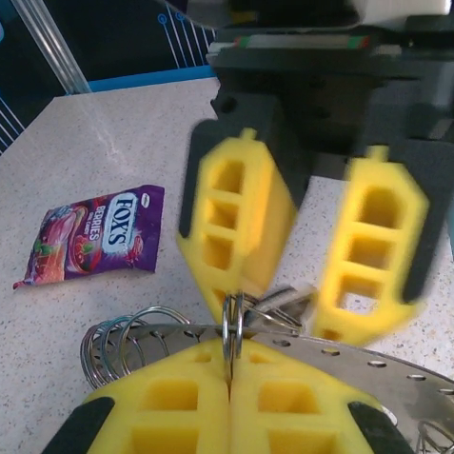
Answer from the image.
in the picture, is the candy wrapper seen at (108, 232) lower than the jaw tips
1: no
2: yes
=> 1
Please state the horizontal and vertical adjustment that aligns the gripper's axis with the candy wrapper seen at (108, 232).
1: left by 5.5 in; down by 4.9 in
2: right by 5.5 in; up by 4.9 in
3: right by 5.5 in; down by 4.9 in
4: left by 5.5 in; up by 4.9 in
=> 1
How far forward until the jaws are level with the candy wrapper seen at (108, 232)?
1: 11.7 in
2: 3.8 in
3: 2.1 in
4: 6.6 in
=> 1
